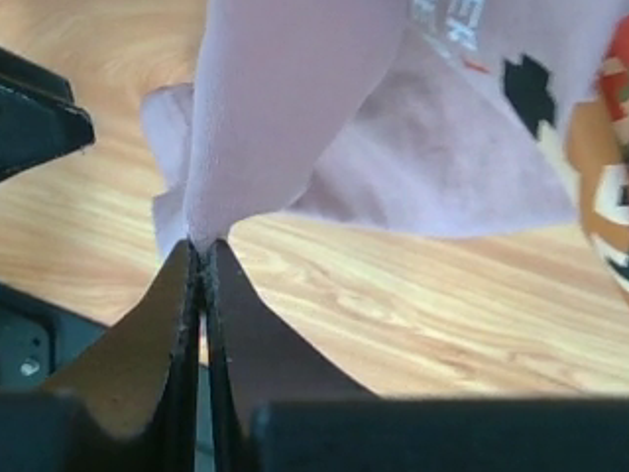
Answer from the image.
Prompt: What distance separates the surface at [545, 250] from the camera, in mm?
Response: 364 mm

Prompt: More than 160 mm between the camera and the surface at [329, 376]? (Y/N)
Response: N

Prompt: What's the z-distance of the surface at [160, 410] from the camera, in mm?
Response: 69 mm

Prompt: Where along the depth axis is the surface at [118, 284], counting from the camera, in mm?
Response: 468 mm

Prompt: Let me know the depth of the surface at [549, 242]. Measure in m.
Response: 0.362 m

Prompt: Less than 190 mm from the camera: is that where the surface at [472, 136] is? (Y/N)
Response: N

